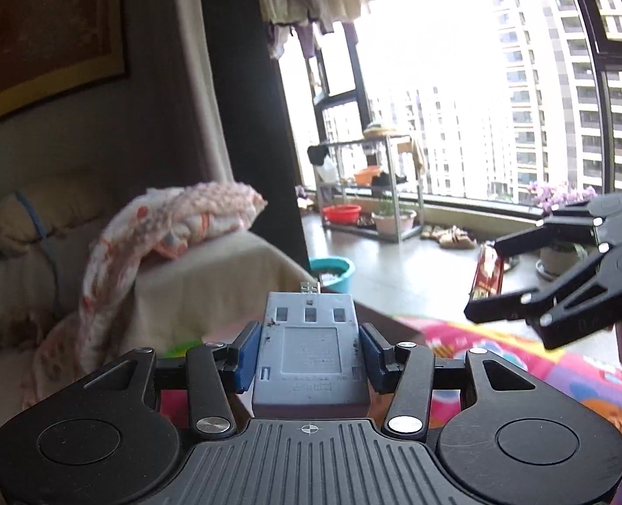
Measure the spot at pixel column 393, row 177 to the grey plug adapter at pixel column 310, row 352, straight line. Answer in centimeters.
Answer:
216.6 cm
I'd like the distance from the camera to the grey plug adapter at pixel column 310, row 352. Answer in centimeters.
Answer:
12.7 cm
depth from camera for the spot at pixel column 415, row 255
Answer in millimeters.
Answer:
2039 mm
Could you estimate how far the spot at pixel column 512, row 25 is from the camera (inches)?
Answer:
56.8 in
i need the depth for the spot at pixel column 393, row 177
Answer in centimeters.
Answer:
214.5 cm
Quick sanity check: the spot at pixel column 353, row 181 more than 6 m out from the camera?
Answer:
no
